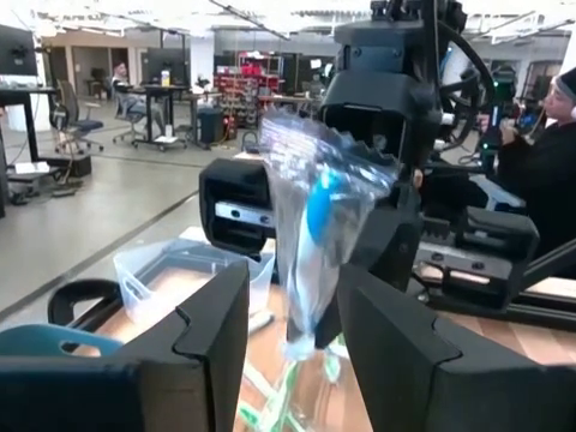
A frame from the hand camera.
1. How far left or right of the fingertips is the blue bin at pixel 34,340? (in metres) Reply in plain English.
My estimate is 0.233 m left.
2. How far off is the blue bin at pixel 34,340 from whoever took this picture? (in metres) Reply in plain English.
About 0.377 m.
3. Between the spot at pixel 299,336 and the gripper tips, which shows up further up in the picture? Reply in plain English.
In the picture, the gripper tips appear further up.
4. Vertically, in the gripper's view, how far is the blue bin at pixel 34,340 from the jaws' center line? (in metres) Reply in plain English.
0.184 m down in the tool frame.
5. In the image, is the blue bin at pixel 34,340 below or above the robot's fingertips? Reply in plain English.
The blue bin at pixel 34,340 appears below the robot's fingertips in the image.
